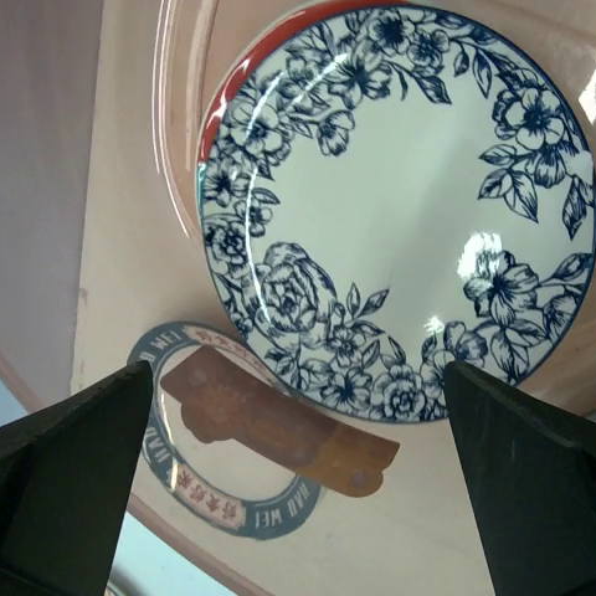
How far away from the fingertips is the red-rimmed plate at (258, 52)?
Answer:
0.188 metres
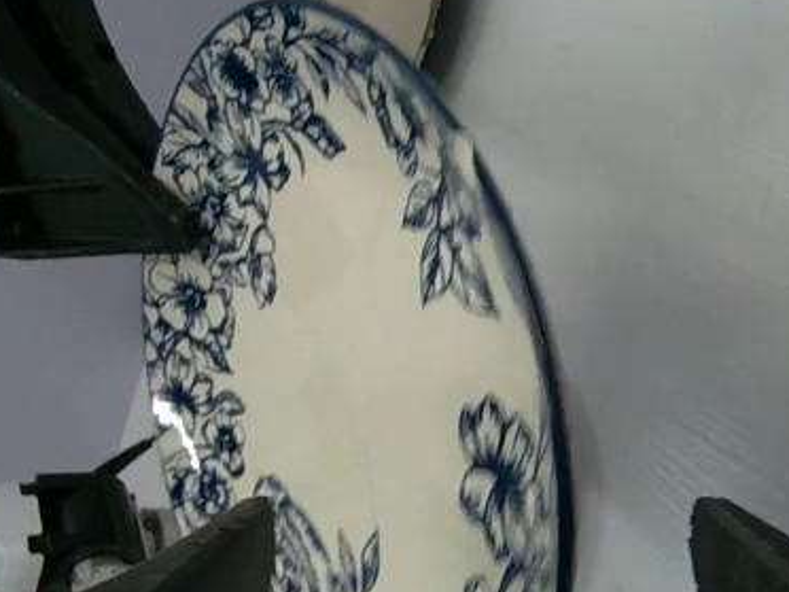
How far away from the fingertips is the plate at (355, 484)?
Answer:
0.084 metres
